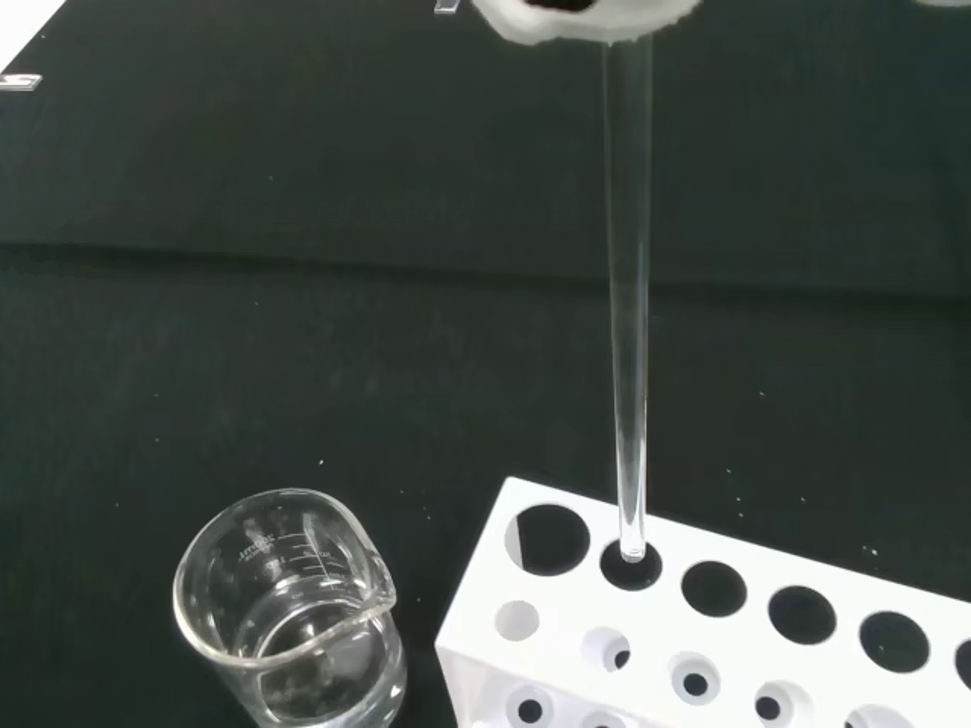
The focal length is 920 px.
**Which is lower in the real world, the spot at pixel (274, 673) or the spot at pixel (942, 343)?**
the spot at pixel (942, 343)

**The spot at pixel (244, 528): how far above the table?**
about 8.7 centimeters

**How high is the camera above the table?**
about 38.5 centimeters

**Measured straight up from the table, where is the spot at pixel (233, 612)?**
about 5.7 centimeters

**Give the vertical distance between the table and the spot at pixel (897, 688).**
about 8.9 centimeters

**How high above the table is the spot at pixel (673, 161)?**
about 0.0 centimeters

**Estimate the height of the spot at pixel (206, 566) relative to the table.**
about 8.8 centimeters

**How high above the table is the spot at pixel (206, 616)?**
about 8.2 centimeters

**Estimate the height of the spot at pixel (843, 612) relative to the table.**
about 8.9 centimeters

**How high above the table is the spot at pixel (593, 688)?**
about 8.8 centimeters

